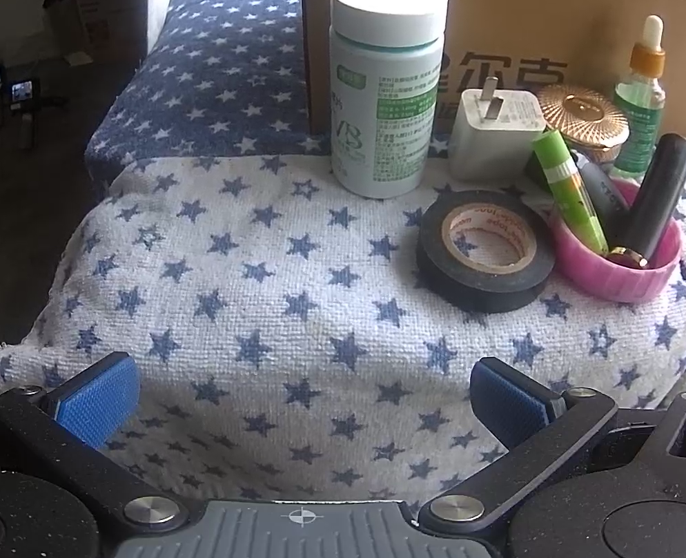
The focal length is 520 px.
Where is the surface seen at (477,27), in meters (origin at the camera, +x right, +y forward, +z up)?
(0.076, 0.251, 0.134)

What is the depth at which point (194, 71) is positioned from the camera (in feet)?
1.184

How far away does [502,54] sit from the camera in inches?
10.38

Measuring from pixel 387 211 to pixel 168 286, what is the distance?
11.5 cm

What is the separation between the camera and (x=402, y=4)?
0.620 ft

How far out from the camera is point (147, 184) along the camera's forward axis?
0.879ft

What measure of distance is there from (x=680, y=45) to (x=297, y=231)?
262 millimetres

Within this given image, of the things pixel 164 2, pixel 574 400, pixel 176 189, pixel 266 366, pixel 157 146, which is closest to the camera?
pixel 574 400

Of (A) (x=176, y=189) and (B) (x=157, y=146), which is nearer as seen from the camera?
(A) (x=176, y=189)

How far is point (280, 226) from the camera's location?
0.831 feet

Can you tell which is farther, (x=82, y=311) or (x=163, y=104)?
(x=163, y=104)

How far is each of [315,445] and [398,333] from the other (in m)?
0.060

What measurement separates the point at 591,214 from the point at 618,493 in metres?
0.188

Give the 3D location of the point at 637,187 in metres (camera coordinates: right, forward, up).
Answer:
(0.173, 0.264, 0.050)

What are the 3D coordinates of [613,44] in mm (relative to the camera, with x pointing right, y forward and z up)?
(163, 252, 133)

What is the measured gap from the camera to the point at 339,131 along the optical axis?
0.799 feet

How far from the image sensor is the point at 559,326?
0.707 feet

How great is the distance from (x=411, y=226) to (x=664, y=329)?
0.139 meters

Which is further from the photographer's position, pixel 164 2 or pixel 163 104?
pixel 164 2

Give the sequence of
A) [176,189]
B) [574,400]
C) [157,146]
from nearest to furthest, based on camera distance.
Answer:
[574,400] < [176,189] < [157,146]

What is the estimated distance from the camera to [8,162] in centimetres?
107.5

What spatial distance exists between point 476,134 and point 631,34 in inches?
4.98

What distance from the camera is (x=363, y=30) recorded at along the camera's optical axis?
0.629 feet
